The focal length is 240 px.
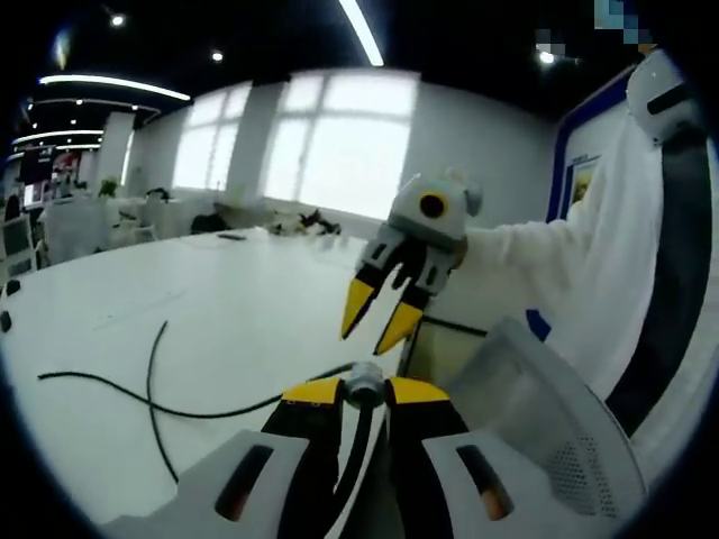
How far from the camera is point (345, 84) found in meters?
2.062

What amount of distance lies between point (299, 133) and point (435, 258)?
2.741 meters

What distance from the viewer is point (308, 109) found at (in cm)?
222.9

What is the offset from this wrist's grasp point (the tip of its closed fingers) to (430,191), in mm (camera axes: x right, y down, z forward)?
(58, -131, 85)

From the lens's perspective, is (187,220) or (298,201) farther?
(298,201)

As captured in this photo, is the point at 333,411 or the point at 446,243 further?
the point at 446,243

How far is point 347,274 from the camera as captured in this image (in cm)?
100.5

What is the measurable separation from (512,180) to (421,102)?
1.205 meters

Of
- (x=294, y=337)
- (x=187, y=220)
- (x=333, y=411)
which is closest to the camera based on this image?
(x=333, y=411)

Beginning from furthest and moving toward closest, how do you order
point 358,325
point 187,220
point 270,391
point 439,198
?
point 187,220 > point 358,325 > point 270,391 > point 439,198

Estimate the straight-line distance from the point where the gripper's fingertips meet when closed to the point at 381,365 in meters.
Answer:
0.370

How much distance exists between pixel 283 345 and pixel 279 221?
1.230 m

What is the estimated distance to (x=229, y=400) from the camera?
0.276m

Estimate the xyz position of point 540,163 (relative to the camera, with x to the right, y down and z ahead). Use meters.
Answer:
(1.822, -1.103, 1.734)

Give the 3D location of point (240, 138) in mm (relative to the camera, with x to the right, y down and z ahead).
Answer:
(-1611, -1755, 2489)

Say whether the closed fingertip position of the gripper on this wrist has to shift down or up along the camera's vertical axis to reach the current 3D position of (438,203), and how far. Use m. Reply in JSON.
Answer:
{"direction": "up", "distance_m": 0.120}

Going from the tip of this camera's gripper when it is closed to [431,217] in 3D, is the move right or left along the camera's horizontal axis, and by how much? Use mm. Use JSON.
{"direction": "right", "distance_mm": 62}

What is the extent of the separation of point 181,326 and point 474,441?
548 millimetres

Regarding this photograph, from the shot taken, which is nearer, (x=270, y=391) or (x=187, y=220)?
(x=270, y=391)

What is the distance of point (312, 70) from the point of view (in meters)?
2.071

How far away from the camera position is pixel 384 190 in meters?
2.272

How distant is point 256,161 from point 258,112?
2.289 ft

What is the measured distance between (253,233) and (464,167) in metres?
1.947

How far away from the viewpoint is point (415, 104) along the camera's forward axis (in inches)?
76.94

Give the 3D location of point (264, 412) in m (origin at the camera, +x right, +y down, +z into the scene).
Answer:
(-0.142, 0.205, 0.279)

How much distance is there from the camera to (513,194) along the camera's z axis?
75.25 inches

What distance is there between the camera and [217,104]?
2434mm
